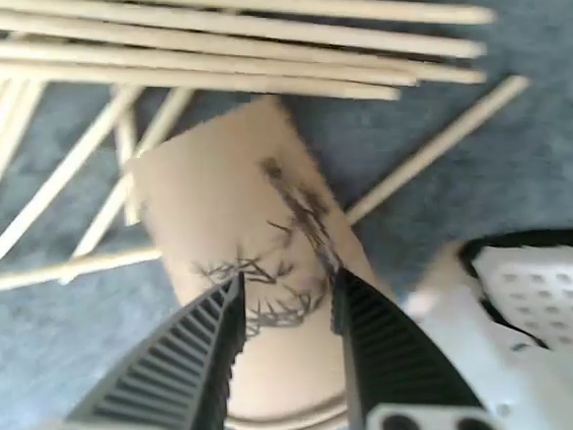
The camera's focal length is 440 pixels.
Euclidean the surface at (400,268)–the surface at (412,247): 1 centimeter
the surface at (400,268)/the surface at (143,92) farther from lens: The surface at (400,268)
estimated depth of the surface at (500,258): 18 centimeters
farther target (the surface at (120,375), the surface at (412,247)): The surface at (412,247)
